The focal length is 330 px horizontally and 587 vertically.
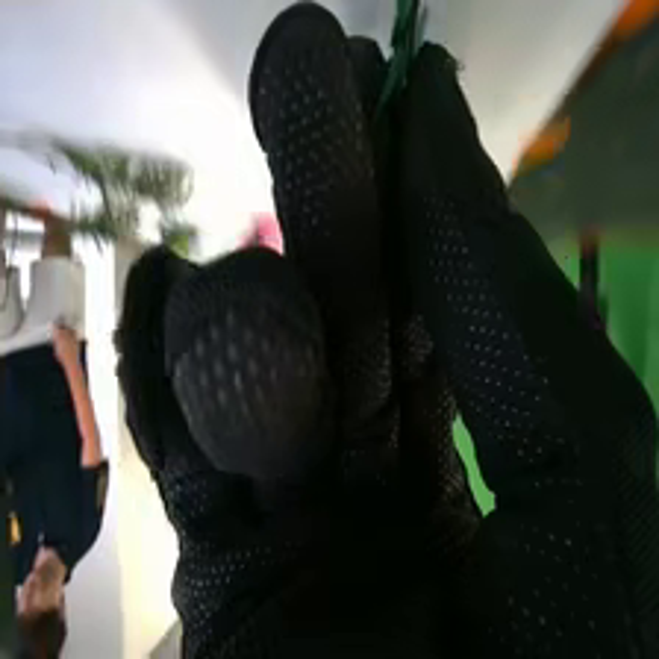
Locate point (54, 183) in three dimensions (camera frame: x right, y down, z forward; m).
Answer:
(-0.155, -0.045, 0.184)

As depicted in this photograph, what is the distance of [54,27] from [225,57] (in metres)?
0.056

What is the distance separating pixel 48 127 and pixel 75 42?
48 millimetres

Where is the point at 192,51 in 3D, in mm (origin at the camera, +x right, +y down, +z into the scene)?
(-53, -59, 124)

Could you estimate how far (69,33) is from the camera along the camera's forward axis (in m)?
0.115

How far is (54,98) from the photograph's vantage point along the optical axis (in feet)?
0.446

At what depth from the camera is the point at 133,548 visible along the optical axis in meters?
2.843

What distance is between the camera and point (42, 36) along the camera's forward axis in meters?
0.115

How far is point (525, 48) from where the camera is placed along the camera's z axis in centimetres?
12.7

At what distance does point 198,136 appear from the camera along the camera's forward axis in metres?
0.167

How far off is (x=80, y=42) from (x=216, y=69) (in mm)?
46

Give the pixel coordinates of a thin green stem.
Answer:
(404,42)

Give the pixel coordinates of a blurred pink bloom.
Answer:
(266,230)

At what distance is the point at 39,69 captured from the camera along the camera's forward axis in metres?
0.125

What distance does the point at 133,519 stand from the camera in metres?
2.852
